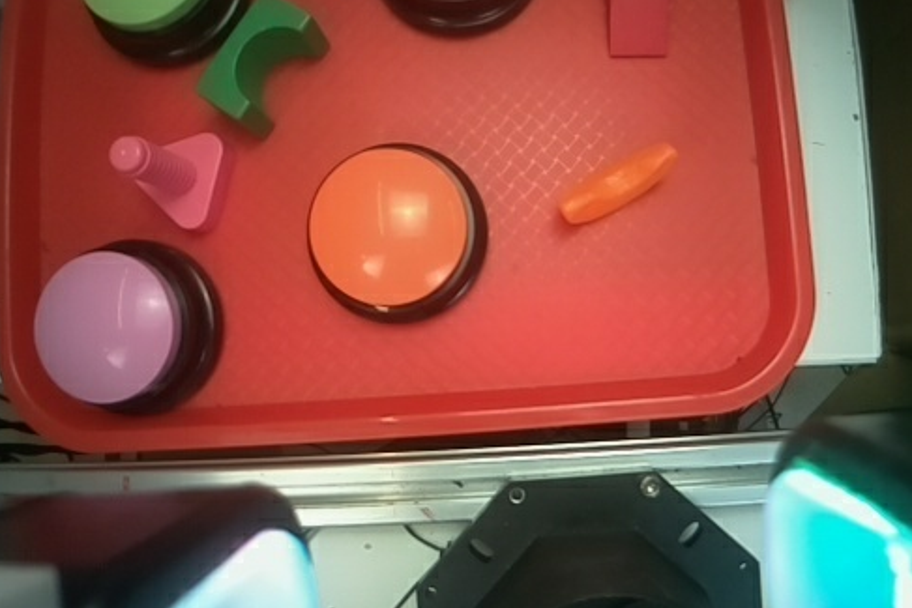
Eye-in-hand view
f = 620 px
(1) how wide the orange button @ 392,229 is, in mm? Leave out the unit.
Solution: 82
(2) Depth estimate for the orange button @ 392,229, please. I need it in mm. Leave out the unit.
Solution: 282
